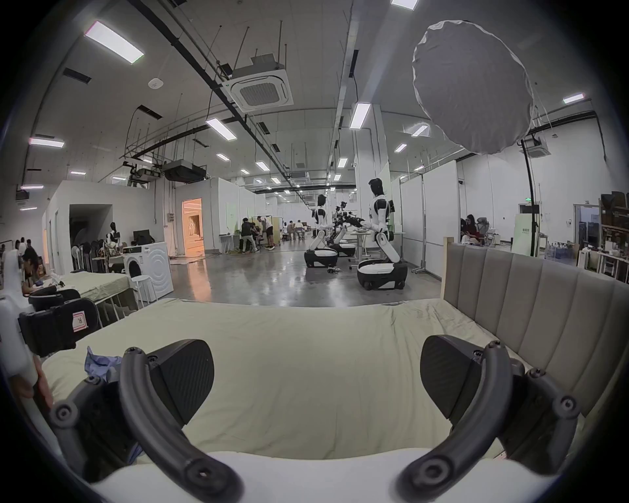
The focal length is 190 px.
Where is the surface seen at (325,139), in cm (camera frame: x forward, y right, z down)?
(752.0, 50.0, -511.3)

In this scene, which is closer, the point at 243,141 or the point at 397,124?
the point at 397,124

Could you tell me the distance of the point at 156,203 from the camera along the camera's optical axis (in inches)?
221.81

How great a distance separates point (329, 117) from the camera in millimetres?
5831

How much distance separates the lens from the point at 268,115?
5.527 meters

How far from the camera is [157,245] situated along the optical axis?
86.05 inches

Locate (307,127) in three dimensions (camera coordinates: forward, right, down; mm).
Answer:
(6396, -294, -4984)

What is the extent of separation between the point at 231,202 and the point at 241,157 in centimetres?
259.0

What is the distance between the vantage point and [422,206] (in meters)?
2.990

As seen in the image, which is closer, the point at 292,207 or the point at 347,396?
the point at 347,396

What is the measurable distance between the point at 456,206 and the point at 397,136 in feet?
22.134

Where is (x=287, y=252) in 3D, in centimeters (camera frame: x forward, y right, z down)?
(644.9, -95.2, 3.9)

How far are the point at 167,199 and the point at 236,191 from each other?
3218 mm

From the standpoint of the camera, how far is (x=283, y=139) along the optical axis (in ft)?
24.286

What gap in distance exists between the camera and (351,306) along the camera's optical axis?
210.2 cm

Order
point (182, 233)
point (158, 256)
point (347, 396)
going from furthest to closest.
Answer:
1. point (182, 233)
2. point (158, 256)
3. point (347, 396)

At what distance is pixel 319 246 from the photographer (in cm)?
441.8

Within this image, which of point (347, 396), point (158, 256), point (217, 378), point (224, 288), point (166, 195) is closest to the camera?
point (347, 396)

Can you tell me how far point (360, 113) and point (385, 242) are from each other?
10.099ft

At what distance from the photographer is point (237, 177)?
27.334 feet

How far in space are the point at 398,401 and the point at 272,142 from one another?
9460mm

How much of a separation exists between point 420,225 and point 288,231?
565.2 cm
